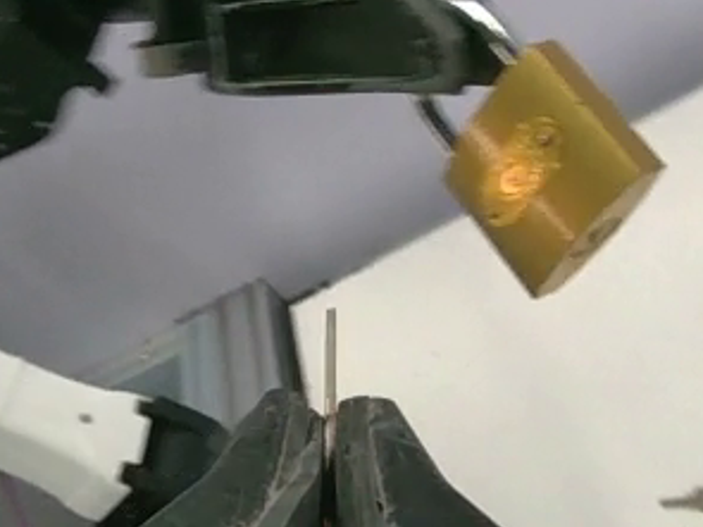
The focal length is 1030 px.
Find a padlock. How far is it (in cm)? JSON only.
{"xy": [554, 165], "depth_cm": 22.7}
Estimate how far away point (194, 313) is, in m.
0.93
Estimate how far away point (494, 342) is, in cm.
73.6
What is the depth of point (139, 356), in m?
0.94
